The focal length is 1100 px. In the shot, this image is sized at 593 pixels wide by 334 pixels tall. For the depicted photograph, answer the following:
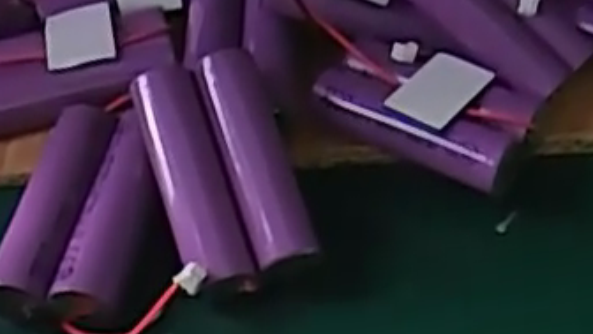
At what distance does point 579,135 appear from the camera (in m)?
0.338

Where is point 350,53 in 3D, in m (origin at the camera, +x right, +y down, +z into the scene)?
(0.017, -0.035, 0.343)

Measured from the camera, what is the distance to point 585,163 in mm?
336

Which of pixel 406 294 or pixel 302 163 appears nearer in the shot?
pixel 406 294

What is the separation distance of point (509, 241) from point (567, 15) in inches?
3.27

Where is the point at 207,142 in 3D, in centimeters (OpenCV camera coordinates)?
(-2.5, -0.7, 32.3)

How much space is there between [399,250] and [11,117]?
0.416ft

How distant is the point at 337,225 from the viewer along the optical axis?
344 millimetres

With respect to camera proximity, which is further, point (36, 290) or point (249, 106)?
point (249, 106)

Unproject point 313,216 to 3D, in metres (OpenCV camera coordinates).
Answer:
(0.005, 0.016, 0.349)

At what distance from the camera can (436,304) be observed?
0.311m

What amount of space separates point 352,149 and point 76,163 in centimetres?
8.1

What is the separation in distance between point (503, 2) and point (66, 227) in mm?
146

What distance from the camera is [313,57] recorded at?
1.122 feet

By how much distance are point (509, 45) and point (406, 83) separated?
0.035 meters

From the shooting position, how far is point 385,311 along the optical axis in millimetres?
308

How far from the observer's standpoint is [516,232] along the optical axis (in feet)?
1.048

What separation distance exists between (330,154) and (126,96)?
63mm

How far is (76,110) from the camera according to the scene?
34.5 cm

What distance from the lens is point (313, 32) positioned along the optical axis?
1.135 ft
